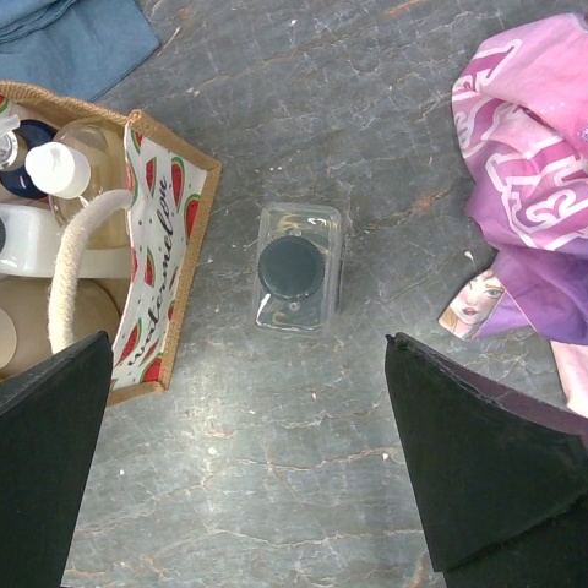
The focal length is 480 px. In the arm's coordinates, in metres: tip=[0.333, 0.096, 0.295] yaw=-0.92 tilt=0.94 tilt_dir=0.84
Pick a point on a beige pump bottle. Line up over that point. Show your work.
Beige pump bottle: at (79, 165)
Spot straight below the gripper: (300, 332)
Error right in the picture ≈ -0.128 m
Error up in the picture ≈ 0.098 m
Picture right, in the arm's axes = (cos(yaw), sin(yaw)) = (cos(-0.92), sin(-0.92)) = (0.606, -0.796)
Picture up, in the arm's axes = (-sin(yaw), cos(yaw)) = (0.796, 0.606)
Move = error right × picture right + error up × picture up = -0.128 × (0.606, -0.796) + 0.098 × (0.796, 0.606) = (0.000, 0.161) m
Goal = tip + move = (0.333, 0.096) + (0.000, 0.161) = (0.333, 0.257) m
Length of the move = √(0.000² + 0.161²) = 0.161 m
Lined up before moving (within 0.02 m)? 0.161 ≥ 0.02, so no
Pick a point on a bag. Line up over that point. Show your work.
Bag: at (172, 178)
Spot straight below the gripper: (300, 332)
Error right in the picture ≈ -0.114 m
Error up in the picture ≈ 0.117 m
Picture right, in the arm's axes = (cos(yaw), sin(yaw)) = (cos(-0.92), sin(-0.92)) = (0.606, -0.796)
Picture up, in the arm's axes = (-sin(yaw), cos(yaw)) = (0.796, 0.606)
Move = error right × picture right + error up × picture up = -0.114 × (0.606, -0.796) + 0.117 × (0.796, 0.606) = (0.024, 0.162) m
Goal = tip + move = (0.333, 0.096) + (0.024, 0.162) = (0.357, 0.258) m
Length of the move = √(0.024² + 0.162²) = 0.164 m
Lined up before moving (within 0.02 m)? 0.164 ≥ 0.02, so no
